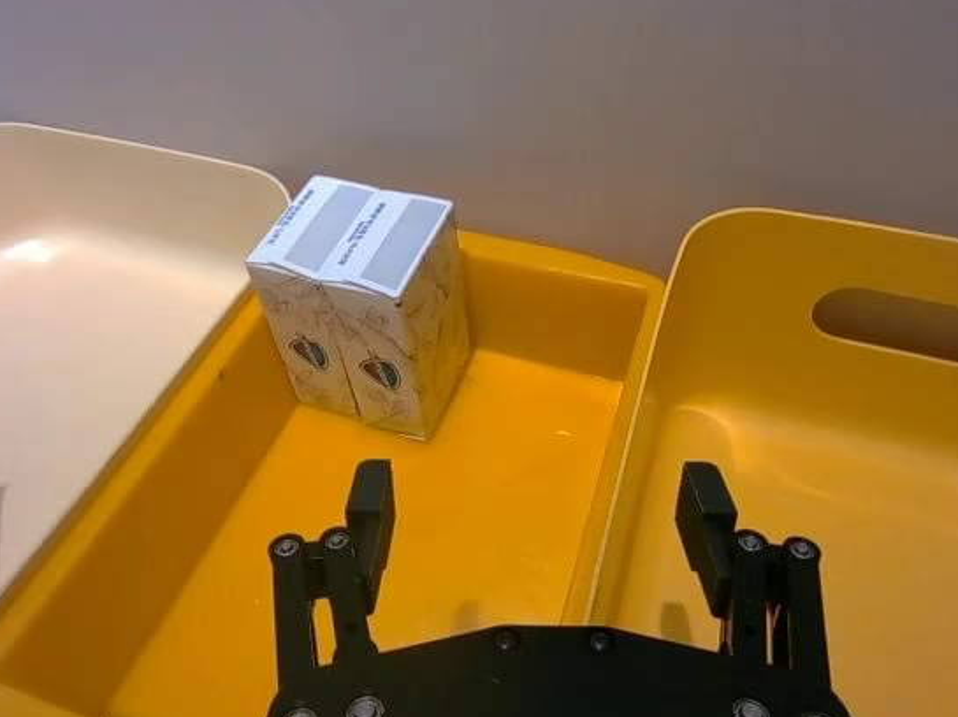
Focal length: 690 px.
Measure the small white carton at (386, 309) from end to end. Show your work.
Actual size ~ 10.0 cm
Edges: (256, 285), (466, 325)
Size in pixels = sqrt((466 - 256)**2 + (325 - 285)**2) = 214 px
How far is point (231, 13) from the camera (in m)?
0.297
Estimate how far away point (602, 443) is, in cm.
33.3
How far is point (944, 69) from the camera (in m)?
0.219
